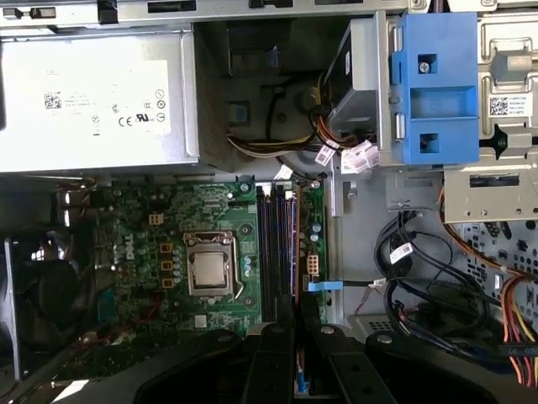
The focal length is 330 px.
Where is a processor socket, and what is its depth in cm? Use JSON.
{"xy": [212, 250], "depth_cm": 33.9}
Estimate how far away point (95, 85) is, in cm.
19.5
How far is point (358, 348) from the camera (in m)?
0.11
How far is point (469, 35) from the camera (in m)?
0.18
